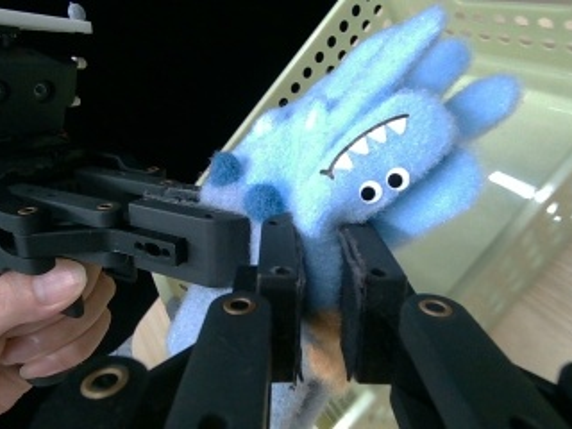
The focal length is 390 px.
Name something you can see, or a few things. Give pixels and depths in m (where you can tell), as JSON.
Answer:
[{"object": "glove", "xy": [361, 170], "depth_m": 0.088}, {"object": "basket", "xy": [540, 224]}]

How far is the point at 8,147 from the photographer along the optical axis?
0.521ft

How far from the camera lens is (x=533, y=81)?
10.24 inches

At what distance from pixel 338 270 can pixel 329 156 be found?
27 mm

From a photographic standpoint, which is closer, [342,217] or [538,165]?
[342,217]

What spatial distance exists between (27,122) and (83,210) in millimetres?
76

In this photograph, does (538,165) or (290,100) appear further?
(290,100)

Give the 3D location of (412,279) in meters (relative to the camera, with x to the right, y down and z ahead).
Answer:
(0.081, 0.042, 0.254)

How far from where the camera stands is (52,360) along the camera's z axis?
17.2 centimetres

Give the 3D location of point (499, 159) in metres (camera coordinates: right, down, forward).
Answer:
(0.137, -0.035, 0.251)

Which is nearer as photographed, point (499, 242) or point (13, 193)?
point (13, 193)

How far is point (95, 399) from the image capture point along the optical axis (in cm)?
4.8

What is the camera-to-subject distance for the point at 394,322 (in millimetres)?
69

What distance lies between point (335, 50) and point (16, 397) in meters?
0.302

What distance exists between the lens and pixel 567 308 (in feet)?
0.652

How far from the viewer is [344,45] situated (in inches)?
12.20

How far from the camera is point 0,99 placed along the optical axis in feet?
0.499

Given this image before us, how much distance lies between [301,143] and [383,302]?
50mm
